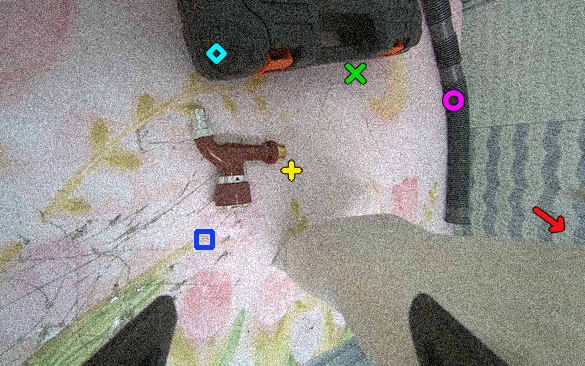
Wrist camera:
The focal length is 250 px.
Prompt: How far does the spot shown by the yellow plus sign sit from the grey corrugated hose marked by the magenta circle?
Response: Roughly 503 mm.

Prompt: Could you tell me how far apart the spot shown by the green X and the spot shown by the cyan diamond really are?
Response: Roughly 278 mm.

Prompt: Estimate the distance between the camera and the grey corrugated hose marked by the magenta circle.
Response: Roughly 613 mm.

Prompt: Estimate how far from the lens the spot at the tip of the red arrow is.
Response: Roughly 592 mm.

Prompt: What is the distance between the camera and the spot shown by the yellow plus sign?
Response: Roughly 354 mm.

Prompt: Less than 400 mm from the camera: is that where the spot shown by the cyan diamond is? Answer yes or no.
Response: Yes.

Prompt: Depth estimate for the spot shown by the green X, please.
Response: Roughly 421 mm.

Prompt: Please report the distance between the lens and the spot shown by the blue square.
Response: Roughly 288 mm.

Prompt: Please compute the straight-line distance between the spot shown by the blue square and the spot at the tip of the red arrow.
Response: Roughly 774 mm.

